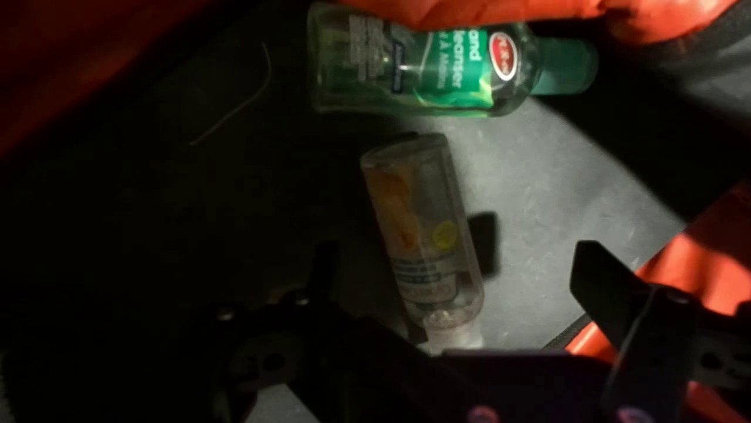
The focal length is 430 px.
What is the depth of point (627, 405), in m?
0.072
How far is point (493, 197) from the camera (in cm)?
20.1
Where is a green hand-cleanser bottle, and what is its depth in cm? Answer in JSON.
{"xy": [389, 69], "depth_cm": 15.1}
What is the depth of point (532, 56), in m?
0.166
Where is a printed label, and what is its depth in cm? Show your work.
Location: (501, 43)
Edge pixels: (500, 31), (508, 81)
Span in the image = √((508 - 500)² + (81 - 31)²) = 51 px
True span ≈ 1.8 cm
Depth = focal length × true span / span in the image = 430 × 1.8 / 51 = 15.2 cm
